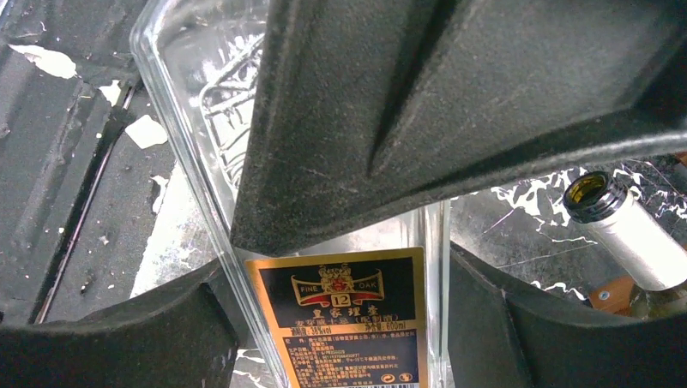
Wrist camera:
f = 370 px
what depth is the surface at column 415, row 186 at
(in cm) Approximately 6.9 cm
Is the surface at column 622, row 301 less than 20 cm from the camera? No
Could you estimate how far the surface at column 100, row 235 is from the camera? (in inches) Approximately 8.0 in
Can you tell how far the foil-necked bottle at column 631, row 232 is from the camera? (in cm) Approximately 18.0 cm
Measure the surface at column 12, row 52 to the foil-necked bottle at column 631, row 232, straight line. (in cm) Approximately 33.1 cm
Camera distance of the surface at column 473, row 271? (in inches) Approximately 4.1 in
